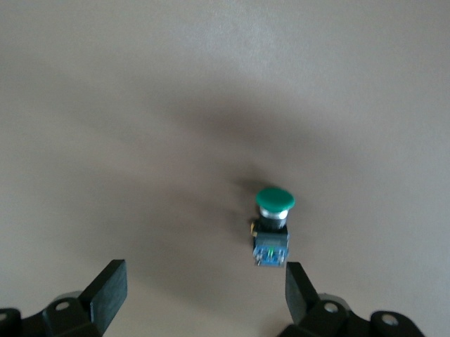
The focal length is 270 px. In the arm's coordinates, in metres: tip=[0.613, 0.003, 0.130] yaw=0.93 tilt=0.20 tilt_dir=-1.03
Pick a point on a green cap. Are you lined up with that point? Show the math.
Green cap: at (275, 200)
Where the gripper would land: (225, 186)
Gap right in the picture ≈ 0.052 m
Gap up in the picture ≈ -0.004 m
Picture right, in the arm's axes = (cos(yaw), sin(yaw)) = (cos(0.93), sin(0.93)) = (0.598, 0.802)
Picture up, in the arm's axes = (-sin(yaw), cos(yaw)) = (-0.802, 0.598)
Move = gap right × picture right + gap up × picture up = 0.052 × (0.598, 0.802) + (-0.004) × (-0.802, 0.598) = (0.034, 0.039) m
Target = tip + move = (0.613, 0.003) + (0.034, 0.039) = (0.647, 0.042) m
Distance to move = √(0.034² + 0.039²) = 0.052 m
Lined up (within 0.02 m)? 0.052 ≥ 0.02, so no
